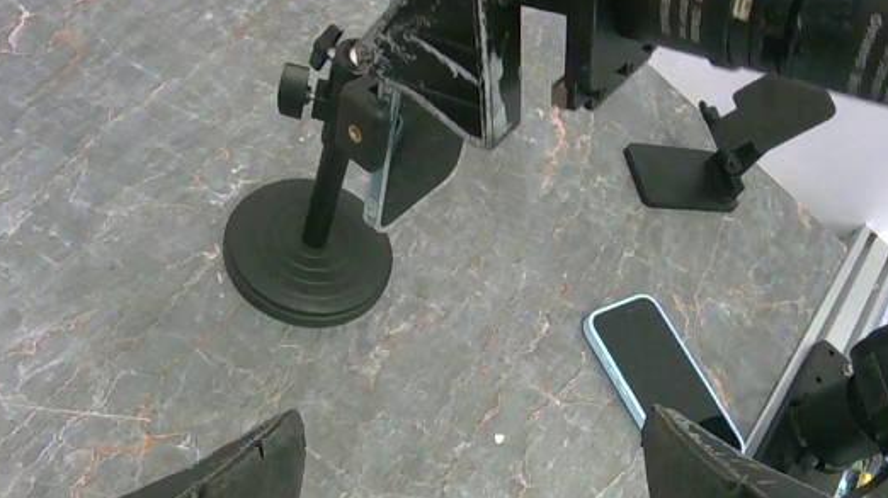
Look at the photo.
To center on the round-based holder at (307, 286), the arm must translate left.
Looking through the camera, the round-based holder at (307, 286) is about 43cm away.
